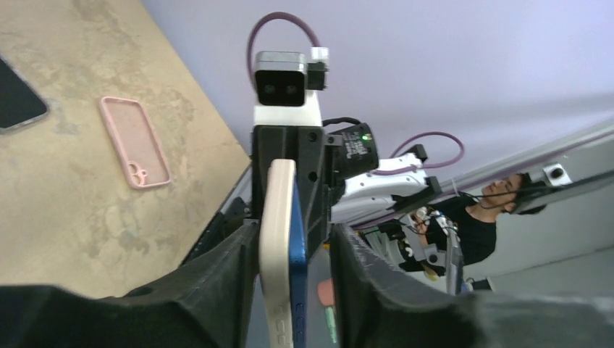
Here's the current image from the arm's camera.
Question: What's the biggest dimension of the pink case, in cm?
Answer: ~15.6 cm

Question: Which would the camera see as farther away: the pink case or the phone at [24, 109]?
Answer: The pink case

